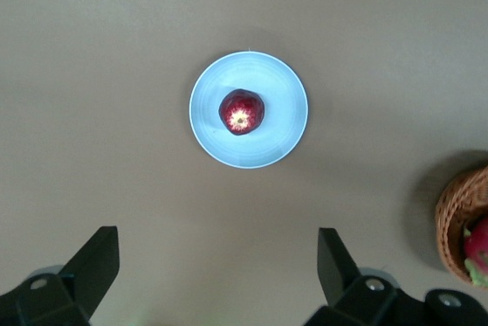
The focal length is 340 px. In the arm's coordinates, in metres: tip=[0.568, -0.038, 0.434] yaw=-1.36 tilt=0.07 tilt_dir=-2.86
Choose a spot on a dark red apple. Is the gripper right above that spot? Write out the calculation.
Dark red apple: pixel (241, 109)
Where the gripper would land: (231, 123)
Offset right in the picture ~ 0.016 m
Offset up in the picture ~ 0.020 m
Picture right, in the arm's axes = (cos(yaw), sin(yaw)) = (cos(-1.36), sin(-1.36)) = (0.209, -0.978)
Picture up, in the arm's axes = (-sin(yaw), cos(yaw)) = (0.978, 0.209)
Move = offset right * picture right + offset up * picture up = 0.016 * (0.209, -0.978) + 0.020 * (0.978, 0.209) = (0.023, -0.011) m
Goal = tip + move = (0.568, -0.038) + (0.023, -0.011) = (0.591, -0.049) m
Length of the move = sqrt(0.023**2 + (-0.011)**2) = 0.025 m
Lined up (within 0.02 m)? 0.025 >= 0.02, so no
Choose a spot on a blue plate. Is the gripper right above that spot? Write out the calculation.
Blue plate: pixel (258, 72)
Where the gripper would land: (231, 123)
Offset right in the picture ~ 0.046 m
Offset up in the picture ~ 0.073 m
Picture right, in the arm's axes = (cos(yaw), sin(yaw)) = (cos(-1.36), sin(-1.36)) = (0.209, -0.978)
Picture up, in the arm's axes = (-sin(yaw), cos(yaw)) = (0.978, 0.209)
Move = offset right * picture right + offset up * picture up = 0.046 * (0.209, -0.978) + 0.073 * (0.978, 0.209) = (0.081, -0.030) m
Goal = tip + move = (0.568, -0.038) + (0.081, -0.030) = (0.649, -0.068) m
Length of the move = sqrt(0.081**2 + (-0.030)**2) = 0.086 m
Lined up (within 0.02 m)? 0.086 >= 0.02, so no
